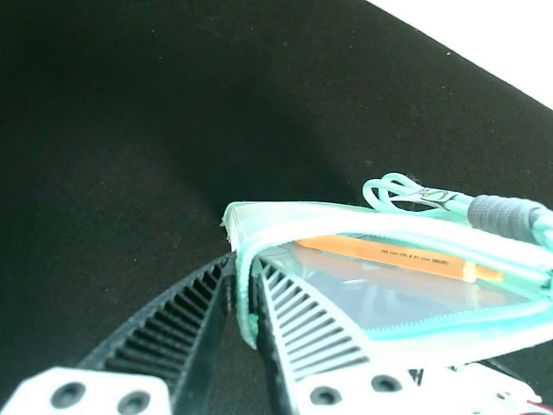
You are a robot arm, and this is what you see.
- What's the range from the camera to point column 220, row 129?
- About 26.8 cm from the camera.
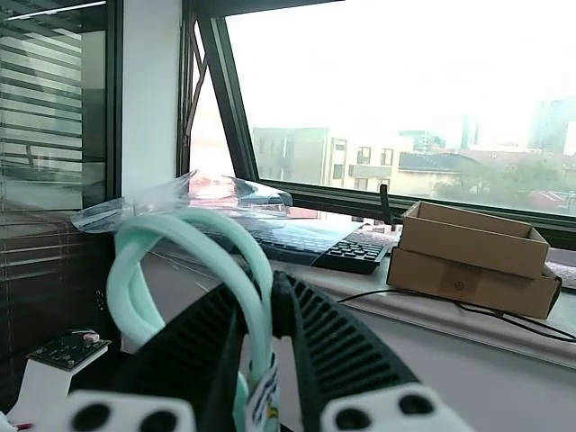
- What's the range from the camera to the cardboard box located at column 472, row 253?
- About 53.9 cm from the camera.
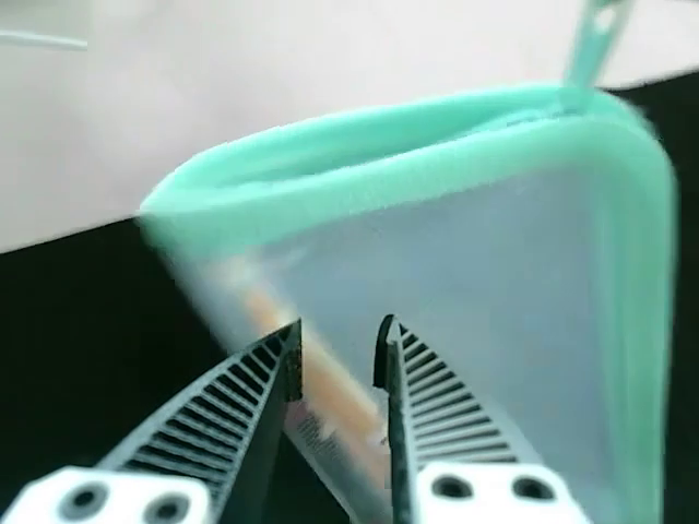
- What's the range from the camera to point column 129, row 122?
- About 39.0 cm from the camera.
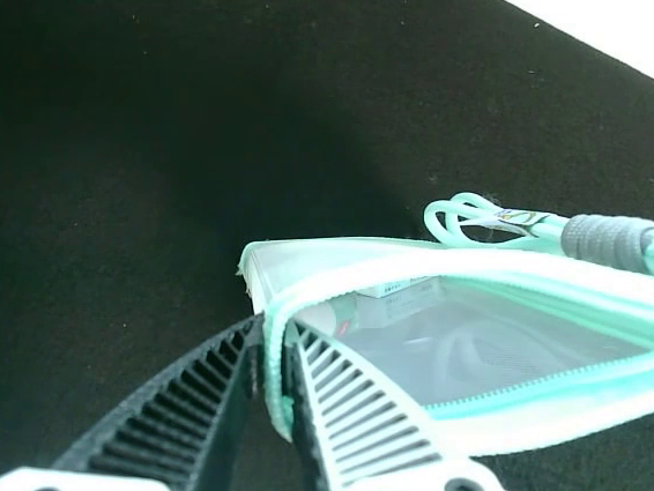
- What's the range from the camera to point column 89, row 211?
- About 27.1 cm from the camera.
